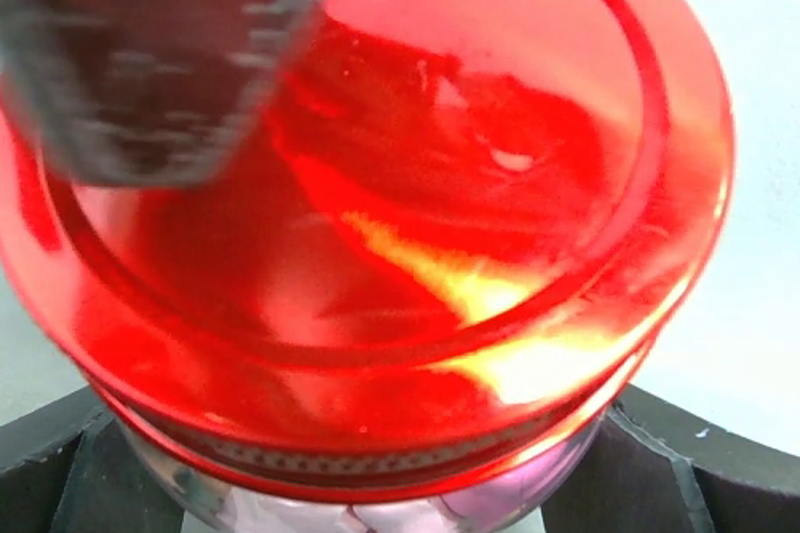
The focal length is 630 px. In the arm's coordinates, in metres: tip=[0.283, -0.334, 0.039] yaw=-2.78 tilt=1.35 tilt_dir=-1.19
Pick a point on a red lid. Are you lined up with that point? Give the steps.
Red lid: at (366, 185)
Going straight down, the gripper lands at: (361, 344)
Offset right in the picture ~ 0.007 m
Offset up in the picture ~ -0.021 m, ignoring height (the point only appears above the landing spot because of the viewpoint)
Picture right, in the arm's axes = (cos(yaw), sin(yaw)) = (cos(-2.78), sin(-2.78)) = (-0.935, -0.354)
Picture up, in the arm's axes = (-sin(yaw), cos(yaw)) = (0.354, -0.935)
Move = offset right * picture right + offset up * picture up = 0.007 * (-0.935, -0.354) + (-0.021) * (0.354, -0.935) = (-0.014, 0.017) m
Goal = tip + move = (0.283, -0.334) + (-0.014, 0.017) = (0.269, -0.317) m
Distance to move = sqrt((-0.014)**2 + 0.017**2) = 0.022 m
Lined up (within 0.02 m)? 0.022 >= 0.02, so no
